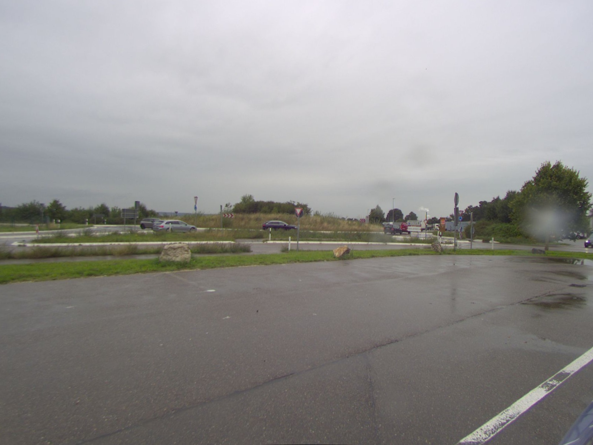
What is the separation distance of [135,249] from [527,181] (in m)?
25.1

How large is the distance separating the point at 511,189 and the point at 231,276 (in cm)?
5326

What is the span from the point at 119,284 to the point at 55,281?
132cm

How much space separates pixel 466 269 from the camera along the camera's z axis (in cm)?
1133

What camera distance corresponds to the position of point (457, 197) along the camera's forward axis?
18.0 metres

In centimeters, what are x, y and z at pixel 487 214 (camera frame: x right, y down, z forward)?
(3174, -121, 6015)

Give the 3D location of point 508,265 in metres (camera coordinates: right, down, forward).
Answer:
(7.26, 1.42, 12.36)

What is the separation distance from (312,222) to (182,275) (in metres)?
47.7

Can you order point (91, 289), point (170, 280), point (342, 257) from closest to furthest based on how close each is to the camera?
point (91, 289), point (170, 280), point (342, 257)

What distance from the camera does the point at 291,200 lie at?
72207mm

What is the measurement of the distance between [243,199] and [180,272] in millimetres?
67720

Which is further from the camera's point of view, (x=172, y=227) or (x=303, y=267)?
(x=172, y=227)

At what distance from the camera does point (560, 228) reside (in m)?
23.2

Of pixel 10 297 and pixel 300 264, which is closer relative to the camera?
pixel 10 297

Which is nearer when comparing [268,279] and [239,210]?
[268,279]

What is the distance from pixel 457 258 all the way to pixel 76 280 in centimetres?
1263

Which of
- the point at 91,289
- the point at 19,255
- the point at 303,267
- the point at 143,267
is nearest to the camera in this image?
the point at 91,289

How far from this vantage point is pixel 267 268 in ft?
33.4

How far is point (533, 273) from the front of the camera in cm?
1056

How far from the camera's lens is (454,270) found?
1072cm

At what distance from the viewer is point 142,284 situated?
7.68 meters

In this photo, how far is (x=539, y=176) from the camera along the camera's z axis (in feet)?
76.2

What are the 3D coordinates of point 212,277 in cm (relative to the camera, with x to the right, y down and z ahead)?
(-194, 124, 865)
